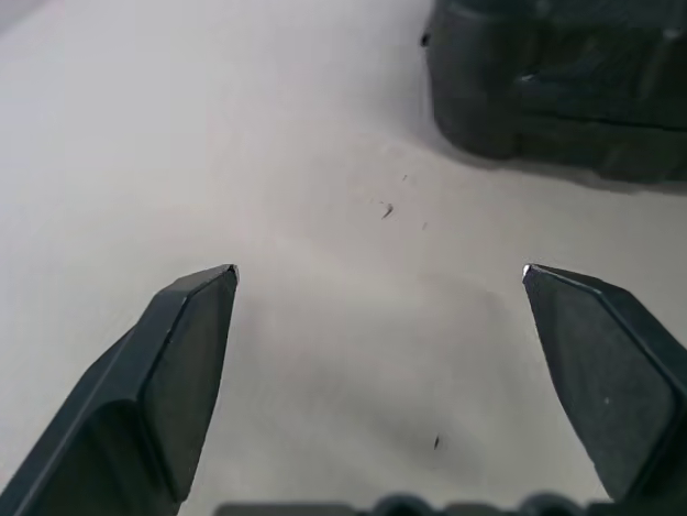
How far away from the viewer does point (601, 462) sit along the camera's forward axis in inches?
2.83

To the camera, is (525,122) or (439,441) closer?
(439,441)

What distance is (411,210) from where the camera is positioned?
144 mm

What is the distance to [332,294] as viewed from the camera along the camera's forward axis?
12.8 cm

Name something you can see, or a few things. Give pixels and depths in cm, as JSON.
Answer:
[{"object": "case", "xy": [567, 80], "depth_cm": 12.2}]

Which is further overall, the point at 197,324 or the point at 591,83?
the point at 591,83

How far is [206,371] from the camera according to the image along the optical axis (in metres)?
0.079

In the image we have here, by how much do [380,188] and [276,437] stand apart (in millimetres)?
85

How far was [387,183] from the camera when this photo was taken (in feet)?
0.490

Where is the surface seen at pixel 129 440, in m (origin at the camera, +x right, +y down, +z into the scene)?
(-0.030, 0.026, 0.061)

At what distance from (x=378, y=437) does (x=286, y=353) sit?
33 mm

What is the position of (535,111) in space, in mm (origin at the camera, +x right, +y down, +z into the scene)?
(58, -45, 130)

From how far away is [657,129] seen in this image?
0.127 metres

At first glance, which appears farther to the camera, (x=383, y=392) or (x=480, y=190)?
(x=480, y=190)

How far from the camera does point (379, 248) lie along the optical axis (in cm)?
13.7

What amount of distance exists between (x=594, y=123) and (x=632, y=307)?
81 millimetres

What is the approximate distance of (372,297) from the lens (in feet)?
0.418

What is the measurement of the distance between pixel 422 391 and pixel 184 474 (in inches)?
2.57
